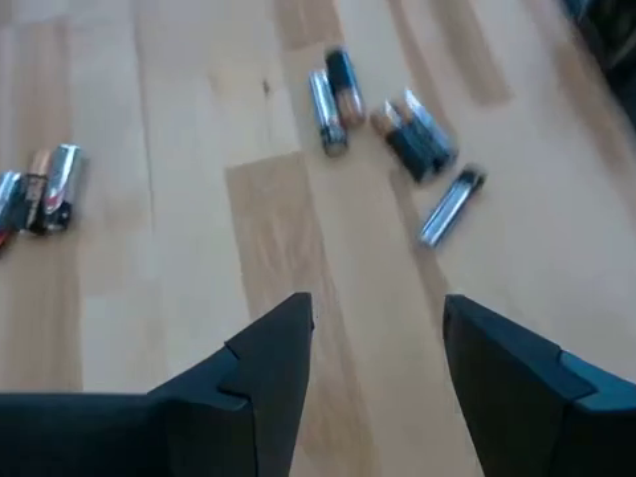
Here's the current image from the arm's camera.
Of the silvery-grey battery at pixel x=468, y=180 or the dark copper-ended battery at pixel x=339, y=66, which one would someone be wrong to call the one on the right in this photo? the dark copper-ended battery
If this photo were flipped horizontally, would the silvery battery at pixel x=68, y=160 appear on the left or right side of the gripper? right
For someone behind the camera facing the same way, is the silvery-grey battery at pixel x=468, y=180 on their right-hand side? yes
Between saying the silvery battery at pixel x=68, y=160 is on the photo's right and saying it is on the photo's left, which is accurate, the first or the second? the second
